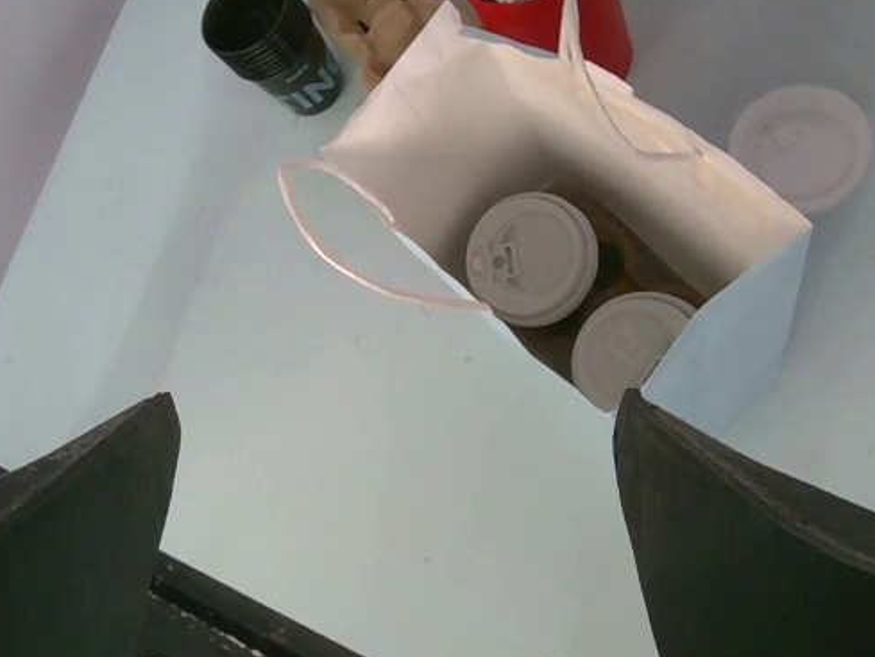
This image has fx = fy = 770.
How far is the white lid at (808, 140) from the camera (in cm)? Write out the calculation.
True size ≈ 9.2 cm
Endpoints: (757, 100), (858, 181)
Size in the image = √((858 - 757)² + (181 - 100)²) = 129 px
Depth = focal length · true size / size in the image = 770 · 9.2 / 129 = 54.9 cm
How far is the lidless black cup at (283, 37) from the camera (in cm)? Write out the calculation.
True size ≈ 8.3 cm
Endpoints: (244, 78), (311, 10)
Size in the image = √((311 - 244)² + (78 - 10)²) = 95 px
Depth = focal length · true size / size in the image = 770 · 8.3 / 95 = 67.3 cm
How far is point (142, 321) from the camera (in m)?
0.789
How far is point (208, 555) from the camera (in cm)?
68.5
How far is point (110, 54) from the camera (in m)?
0.922
